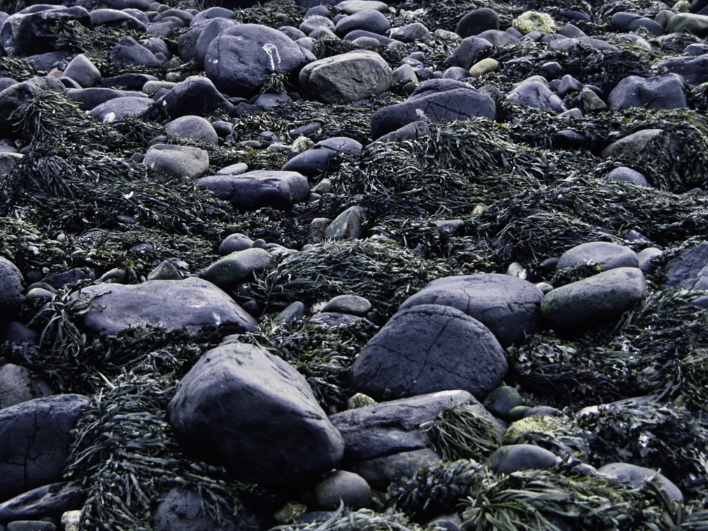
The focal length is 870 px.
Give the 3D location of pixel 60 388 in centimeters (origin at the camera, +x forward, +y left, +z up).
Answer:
(328, 112, -47)

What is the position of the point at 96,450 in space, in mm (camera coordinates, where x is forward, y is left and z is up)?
(2838, 842, -603)

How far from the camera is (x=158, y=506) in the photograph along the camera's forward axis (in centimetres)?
268

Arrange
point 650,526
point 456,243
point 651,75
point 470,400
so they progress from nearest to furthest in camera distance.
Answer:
point 650,526 → point 470,400 → point 456,243 → point 651,75

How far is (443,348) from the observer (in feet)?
10.6

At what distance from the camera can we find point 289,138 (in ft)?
17.5

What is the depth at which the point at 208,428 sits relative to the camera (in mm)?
2685

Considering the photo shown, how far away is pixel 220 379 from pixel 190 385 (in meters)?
0.17

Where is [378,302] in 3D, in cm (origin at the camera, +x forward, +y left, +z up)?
(370, -10, -15)

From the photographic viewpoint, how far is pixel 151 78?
20.1ft

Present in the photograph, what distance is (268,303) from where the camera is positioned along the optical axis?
12.4ft

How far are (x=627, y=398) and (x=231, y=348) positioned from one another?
4.57 feet

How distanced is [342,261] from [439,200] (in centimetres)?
87

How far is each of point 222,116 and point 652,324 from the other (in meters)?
3.17

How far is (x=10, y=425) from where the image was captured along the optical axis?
296cm

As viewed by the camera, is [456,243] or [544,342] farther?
[456,243]

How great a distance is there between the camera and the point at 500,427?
3.00 metres

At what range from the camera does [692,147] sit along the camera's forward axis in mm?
4751

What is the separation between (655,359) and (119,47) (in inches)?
186

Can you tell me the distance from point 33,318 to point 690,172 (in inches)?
133

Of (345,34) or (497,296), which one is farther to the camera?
(345,34)

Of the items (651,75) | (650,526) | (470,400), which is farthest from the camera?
(651,75)
